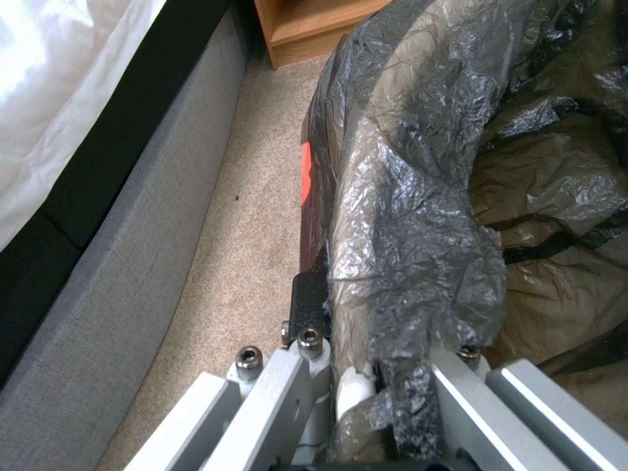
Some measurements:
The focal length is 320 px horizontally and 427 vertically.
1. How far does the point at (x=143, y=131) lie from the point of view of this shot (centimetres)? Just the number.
51
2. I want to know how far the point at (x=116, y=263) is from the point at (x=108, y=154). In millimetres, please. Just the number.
122
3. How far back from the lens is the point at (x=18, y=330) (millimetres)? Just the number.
375
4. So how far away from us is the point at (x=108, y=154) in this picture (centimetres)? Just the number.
47
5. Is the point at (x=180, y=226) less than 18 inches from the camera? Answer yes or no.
no
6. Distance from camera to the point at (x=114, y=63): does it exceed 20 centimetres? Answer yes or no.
yes
